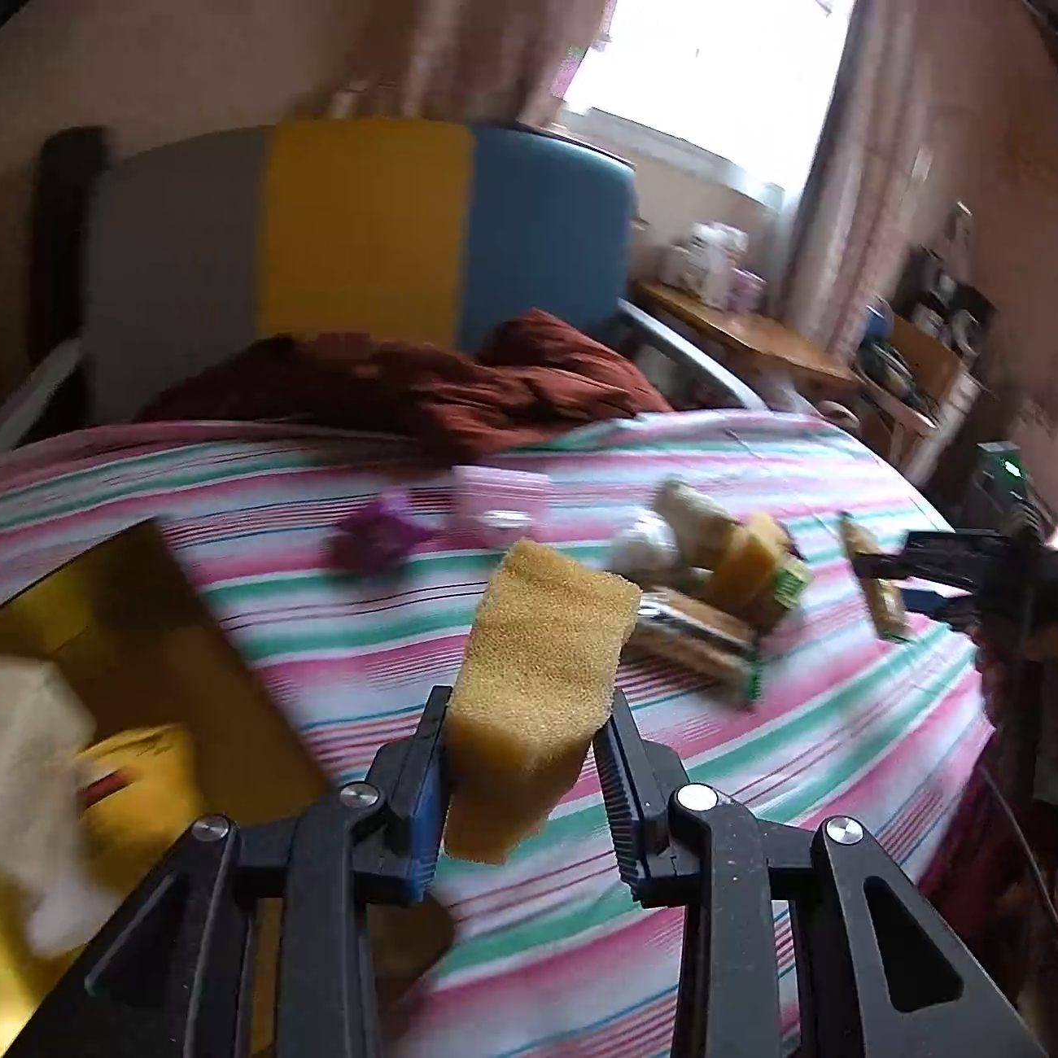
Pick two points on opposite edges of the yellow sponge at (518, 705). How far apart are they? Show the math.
Real size ≈ 3.1 cm
Endpoints: (454, 687), (597, 729)
Apparent size = √((597 - 454)² + (729 - 687)²) = 149 px
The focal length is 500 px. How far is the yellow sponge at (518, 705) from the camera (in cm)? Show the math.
Depth = focal length · real size / apparent size = 500 · 3.1 / 149 = 10.4 cm
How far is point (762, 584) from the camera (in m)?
0.34
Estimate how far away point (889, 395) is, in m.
1.37
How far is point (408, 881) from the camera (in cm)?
6.2
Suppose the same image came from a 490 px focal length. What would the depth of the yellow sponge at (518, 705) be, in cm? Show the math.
Depth = focal length · real size / apparent size = 490 · 3.1 / 149 = 10.2 cm
